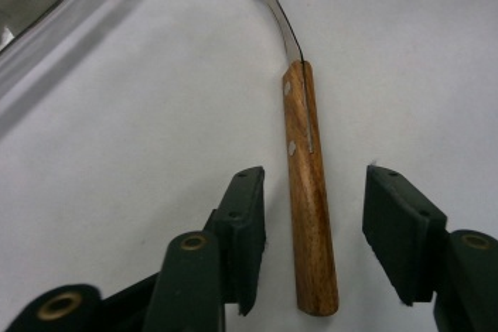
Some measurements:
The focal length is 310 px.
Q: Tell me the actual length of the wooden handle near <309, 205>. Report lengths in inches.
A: 3.7
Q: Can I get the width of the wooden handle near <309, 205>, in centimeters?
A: 1.3
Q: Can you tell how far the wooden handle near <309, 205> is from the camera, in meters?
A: 0.110
